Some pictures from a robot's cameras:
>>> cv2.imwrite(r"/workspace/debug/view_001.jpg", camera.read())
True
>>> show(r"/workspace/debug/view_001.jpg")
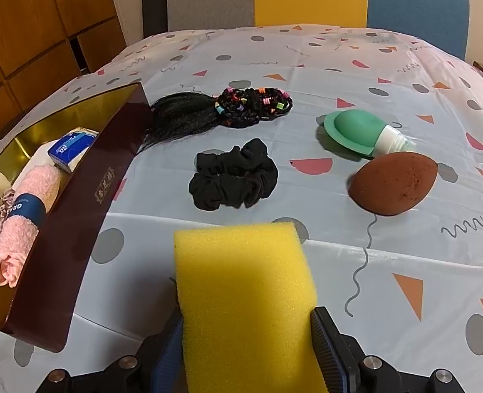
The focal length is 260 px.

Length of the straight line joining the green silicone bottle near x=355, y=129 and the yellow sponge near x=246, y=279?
173 millimeters
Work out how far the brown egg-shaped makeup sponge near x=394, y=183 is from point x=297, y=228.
80 millimeters
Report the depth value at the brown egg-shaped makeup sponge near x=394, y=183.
161 millimeters
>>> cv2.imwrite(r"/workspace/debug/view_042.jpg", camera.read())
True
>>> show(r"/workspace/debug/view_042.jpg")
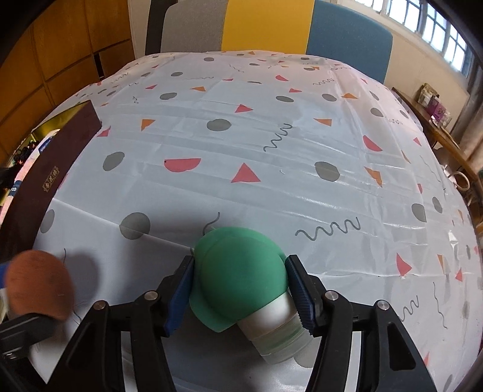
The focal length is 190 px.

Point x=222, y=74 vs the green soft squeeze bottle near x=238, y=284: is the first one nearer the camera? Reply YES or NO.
NO
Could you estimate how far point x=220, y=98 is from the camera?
260 millimeters
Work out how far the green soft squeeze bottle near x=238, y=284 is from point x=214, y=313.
25 millimeters
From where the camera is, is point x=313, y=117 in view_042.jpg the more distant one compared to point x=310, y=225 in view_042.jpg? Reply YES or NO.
YES
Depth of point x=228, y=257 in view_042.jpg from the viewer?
101 millimeters
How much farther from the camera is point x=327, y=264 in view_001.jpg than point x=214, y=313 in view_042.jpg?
61 millimeters
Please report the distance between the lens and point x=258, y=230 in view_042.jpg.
144 millimeters
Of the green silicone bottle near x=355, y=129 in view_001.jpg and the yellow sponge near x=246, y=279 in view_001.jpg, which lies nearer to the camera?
The yellow sponge
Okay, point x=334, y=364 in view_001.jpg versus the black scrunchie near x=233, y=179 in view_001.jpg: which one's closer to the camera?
Point x=334, y=364 in view_001.jpg
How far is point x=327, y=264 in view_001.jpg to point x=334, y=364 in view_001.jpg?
89 millimeters
